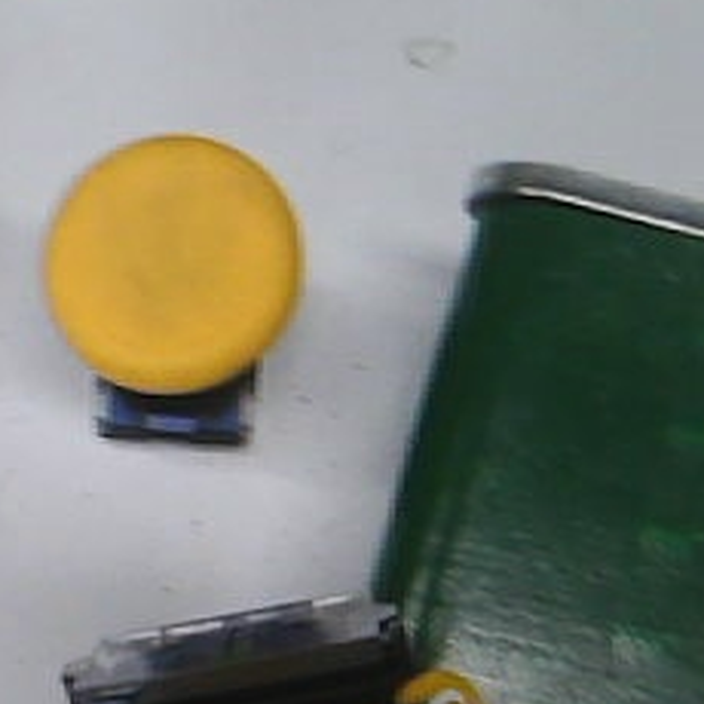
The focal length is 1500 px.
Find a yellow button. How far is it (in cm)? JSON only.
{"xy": [176, 240], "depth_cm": 21.7}
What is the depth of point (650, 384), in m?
0.219
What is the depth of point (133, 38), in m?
0.295
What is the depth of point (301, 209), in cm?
29.2
